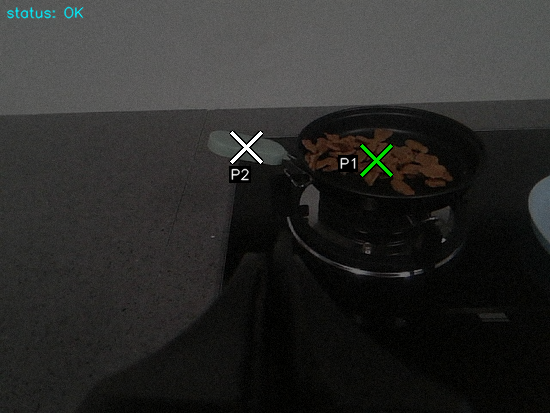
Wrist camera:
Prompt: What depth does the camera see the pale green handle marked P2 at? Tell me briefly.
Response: The distance between the lens and the pale green handle marked P2 is 34.2 cm.

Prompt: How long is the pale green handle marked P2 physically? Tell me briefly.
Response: The real-world length of the pale green handle marked P2 comes to approximately 6.7 cm.

